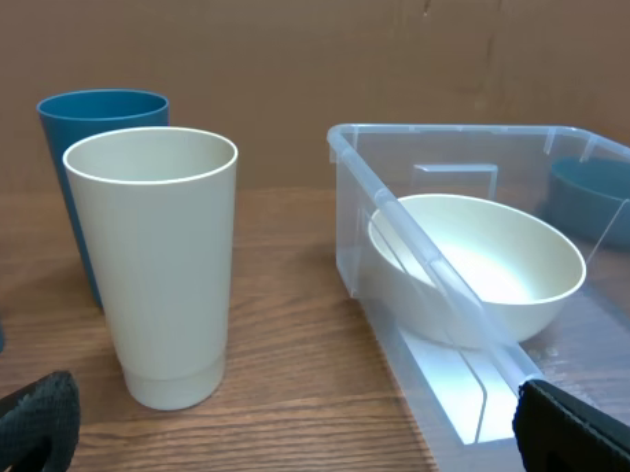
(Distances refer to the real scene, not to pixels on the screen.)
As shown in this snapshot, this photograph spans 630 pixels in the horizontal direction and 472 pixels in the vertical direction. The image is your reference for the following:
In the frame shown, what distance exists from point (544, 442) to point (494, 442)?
129 mm

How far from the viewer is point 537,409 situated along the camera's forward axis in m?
0.089

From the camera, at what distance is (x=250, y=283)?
42.2cm

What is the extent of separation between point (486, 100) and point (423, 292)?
473mm

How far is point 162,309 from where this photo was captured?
24.4 centimetres

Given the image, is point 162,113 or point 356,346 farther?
point 356,346

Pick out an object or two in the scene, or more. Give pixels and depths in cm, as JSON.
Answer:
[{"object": "container", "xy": [463, 133], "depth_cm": 43.7}]

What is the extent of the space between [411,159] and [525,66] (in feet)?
0.994

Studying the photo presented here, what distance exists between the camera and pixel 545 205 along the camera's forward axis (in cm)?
49.2

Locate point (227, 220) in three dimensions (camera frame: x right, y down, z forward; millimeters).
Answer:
(-49, -9, 245)

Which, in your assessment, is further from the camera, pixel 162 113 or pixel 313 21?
pixel 313 21

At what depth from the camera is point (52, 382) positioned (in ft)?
0.277

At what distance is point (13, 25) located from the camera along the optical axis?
46.8 centimetres

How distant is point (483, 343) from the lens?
0.173m

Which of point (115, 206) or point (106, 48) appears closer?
point (115, 206)

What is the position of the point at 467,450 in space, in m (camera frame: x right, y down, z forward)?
(0.075, 0.105, 0.220)

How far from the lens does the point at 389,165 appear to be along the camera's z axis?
1.420 feet

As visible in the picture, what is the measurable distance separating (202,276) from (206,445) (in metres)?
0.110
